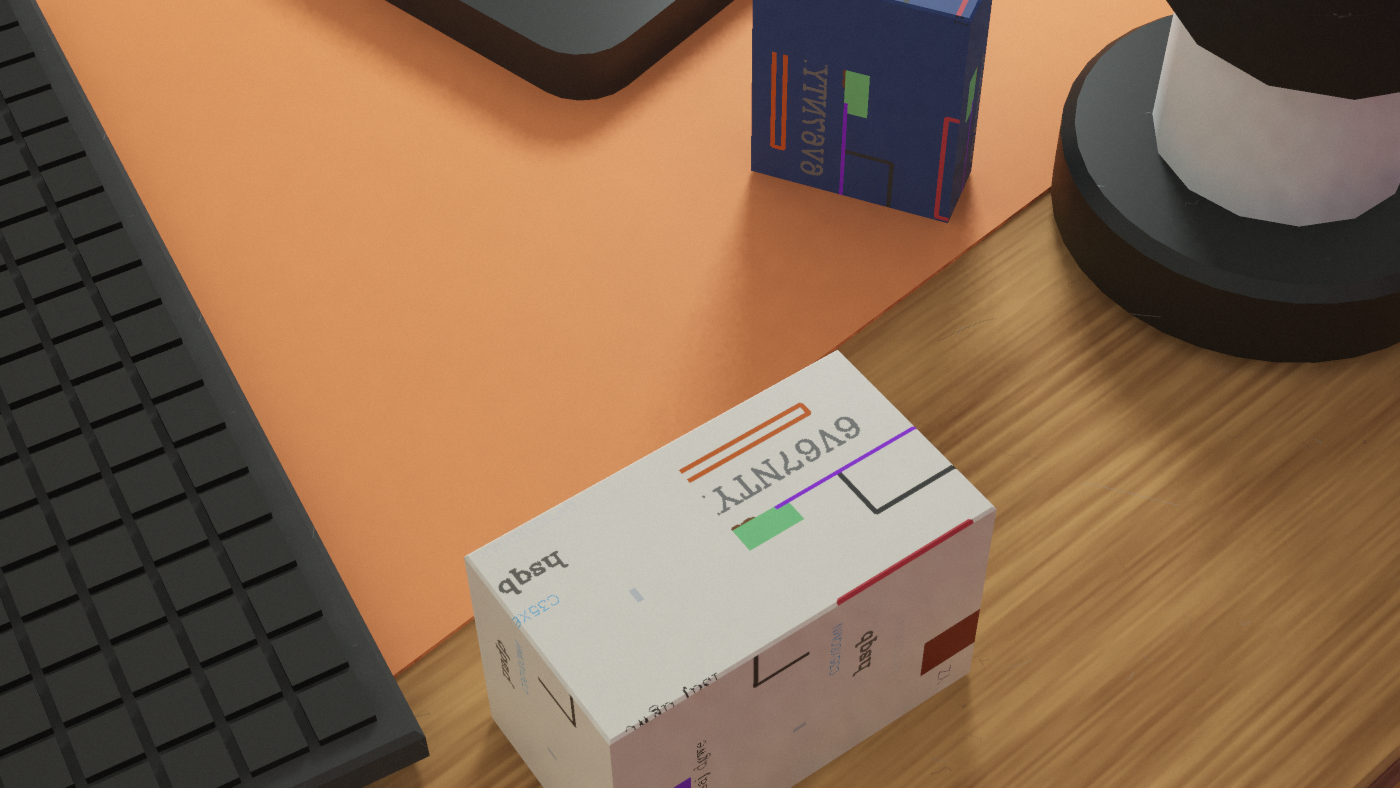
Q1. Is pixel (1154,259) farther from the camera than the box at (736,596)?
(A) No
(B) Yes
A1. B

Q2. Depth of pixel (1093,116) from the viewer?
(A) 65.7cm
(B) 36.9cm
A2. A

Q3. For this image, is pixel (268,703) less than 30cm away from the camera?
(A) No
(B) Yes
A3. A

